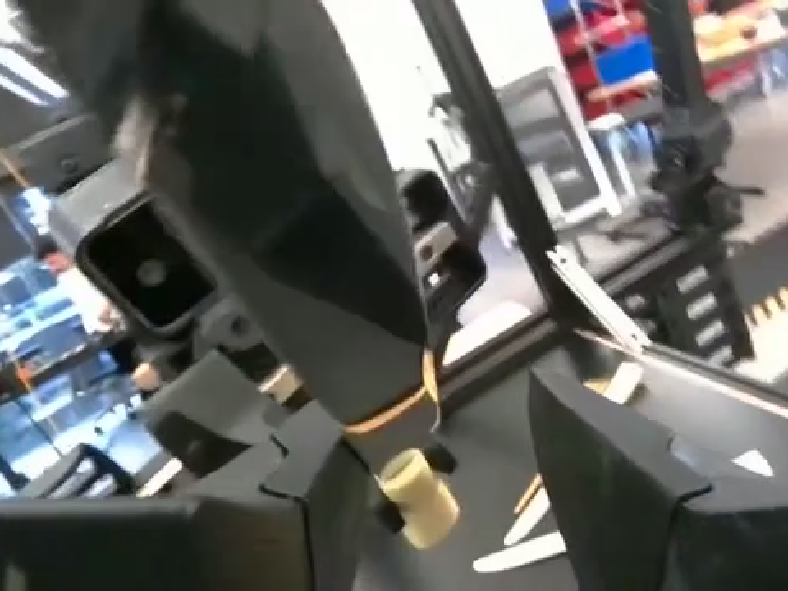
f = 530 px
horizontal and vertical fingertip correction for the white knife seen at (x=547, y=547):
9 cm right, 25 cm down
approach-axis distance from fingertips to the white knife seen at (x=547, y=547):
21 cm
